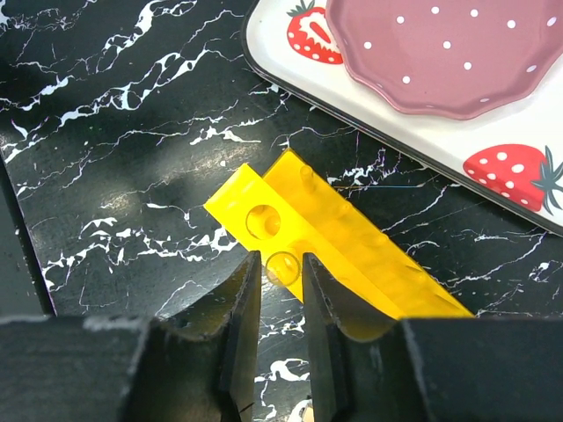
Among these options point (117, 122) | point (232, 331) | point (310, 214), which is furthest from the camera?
point (117, 122)

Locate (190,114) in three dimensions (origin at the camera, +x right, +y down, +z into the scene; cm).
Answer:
(-8.6, -9.2, 31.4)

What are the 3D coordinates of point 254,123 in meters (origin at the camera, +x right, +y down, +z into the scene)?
(-0.027, -0.082, 0.309)

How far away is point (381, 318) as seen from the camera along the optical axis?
0.078 metres

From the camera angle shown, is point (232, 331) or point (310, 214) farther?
point (310, 214)

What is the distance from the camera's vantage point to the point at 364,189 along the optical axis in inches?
11.81

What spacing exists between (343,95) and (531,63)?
154 mm

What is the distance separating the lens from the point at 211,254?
307 millimetres

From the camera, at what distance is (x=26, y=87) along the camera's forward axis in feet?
1.073

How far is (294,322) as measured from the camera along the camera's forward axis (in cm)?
29.9

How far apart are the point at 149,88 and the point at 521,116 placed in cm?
33.0

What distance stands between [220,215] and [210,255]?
103 millimetres

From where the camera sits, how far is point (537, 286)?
286 millimetres

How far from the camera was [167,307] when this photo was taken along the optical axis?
30.8cm

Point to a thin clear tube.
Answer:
(282,267)

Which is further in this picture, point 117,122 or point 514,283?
point 117,122

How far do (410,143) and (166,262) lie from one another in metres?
0.237

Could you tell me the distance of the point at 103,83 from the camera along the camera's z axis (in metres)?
0.322
